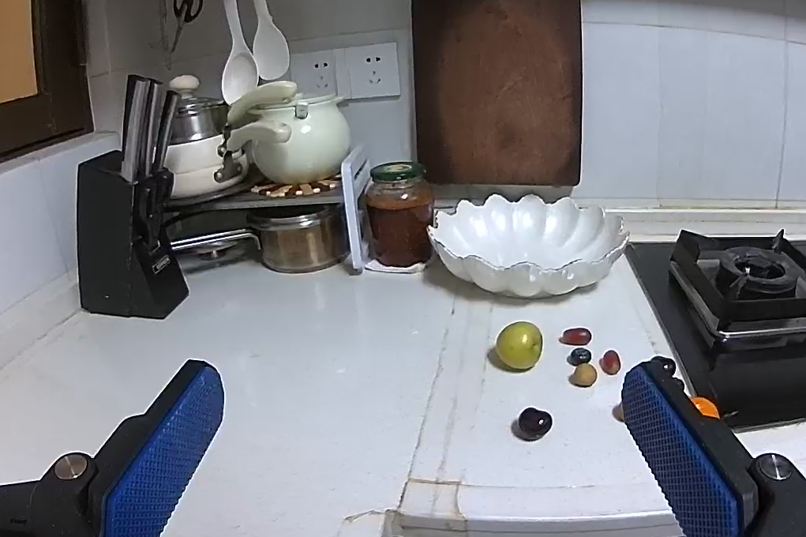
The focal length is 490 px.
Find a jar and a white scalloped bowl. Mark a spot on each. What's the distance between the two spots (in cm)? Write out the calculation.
Jar: pixel (399, 197), depth ≈ 69.0 cm
White scalloped bowl: pixel (526, 249), depth ≈ 74.8 cm
Offset in the image plane ≈ 21.2 cm
Depth offset = 74.8 - 69.0 = 5.8 cm
Total distance = sqrt(offset in the image plane^2 + depth offset^2) = sqrt(21.2^2 + 5.8^2) = 22.0 cm
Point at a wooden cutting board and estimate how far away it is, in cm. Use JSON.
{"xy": [496, 32], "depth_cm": 70.5}
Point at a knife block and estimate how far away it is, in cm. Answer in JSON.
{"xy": [127, 268], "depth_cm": 56.9}
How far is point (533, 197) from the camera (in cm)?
79.6
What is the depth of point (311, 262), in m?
0.730
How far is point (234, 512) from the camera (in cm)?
30.8
